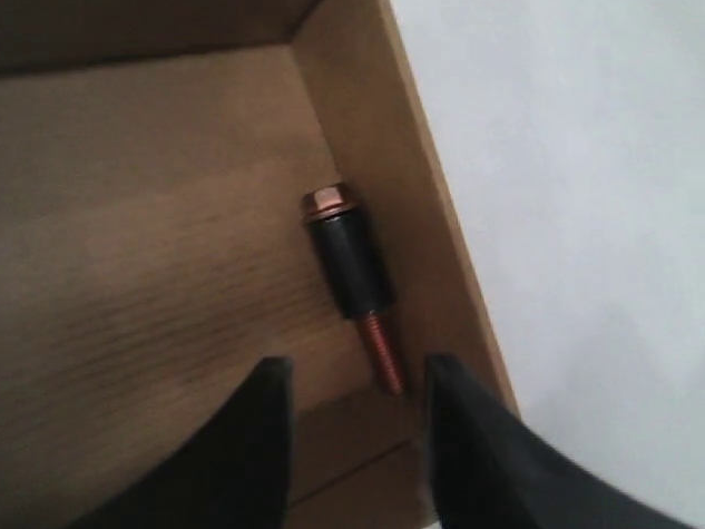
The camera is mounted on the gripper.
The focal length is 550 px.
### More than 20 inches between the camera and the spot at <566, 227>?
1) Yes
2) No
2

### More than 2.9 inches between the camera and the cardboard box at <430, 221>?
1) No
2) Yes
2

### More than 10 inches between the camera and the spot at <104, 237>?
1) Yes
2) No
2

